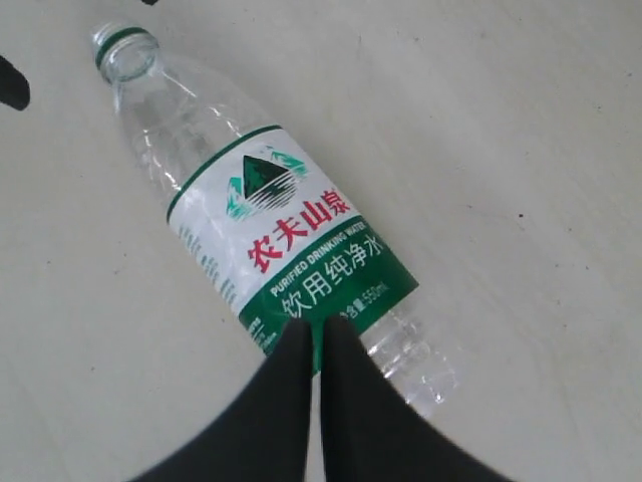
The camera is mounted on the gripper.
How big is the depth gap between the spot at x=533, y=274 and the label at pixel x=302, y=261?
0.04 meters
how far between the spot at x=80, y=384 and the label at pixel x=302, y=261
0.15 meters
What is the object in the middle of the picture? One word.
Bottle
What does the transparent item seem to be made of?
Clear plastic
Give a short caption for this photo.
A clear drink container with a green and white label lies on a pale surface near dark gripper fingers.
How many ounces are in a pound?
16 ounces
